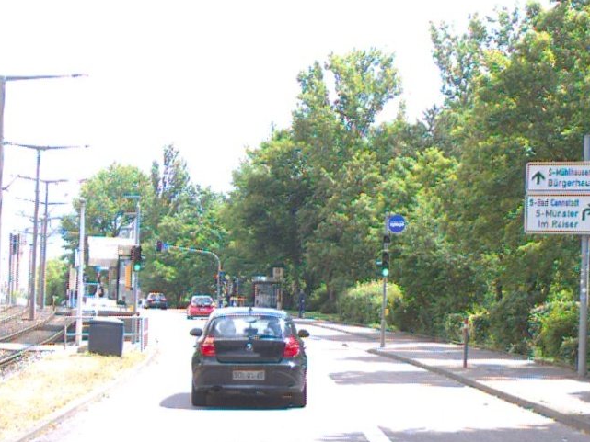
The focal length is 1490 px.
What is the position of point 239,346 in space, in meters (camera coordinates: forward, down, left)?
(20.88, 1.70, 0.78)

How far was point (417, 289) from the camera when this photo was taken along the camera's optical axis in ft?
208

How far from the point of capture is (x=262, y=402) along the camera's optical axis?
22976 mm

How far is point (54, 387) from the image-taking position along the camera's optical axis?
22641mm

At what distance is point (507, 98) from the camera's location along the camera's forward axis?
107 ft

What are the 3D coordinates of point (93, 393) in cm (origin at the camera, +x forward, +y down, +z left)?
(2283, 254, 312)

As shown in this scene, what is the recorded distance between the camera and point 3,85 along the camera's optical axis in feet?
193

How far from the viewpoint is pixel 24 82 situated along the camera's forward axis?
5901cm

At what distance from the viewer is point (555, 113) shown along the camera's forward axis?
32.2 m

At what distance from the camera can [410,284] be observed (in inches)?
2373

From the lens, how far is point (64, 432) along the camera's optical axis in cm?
1729
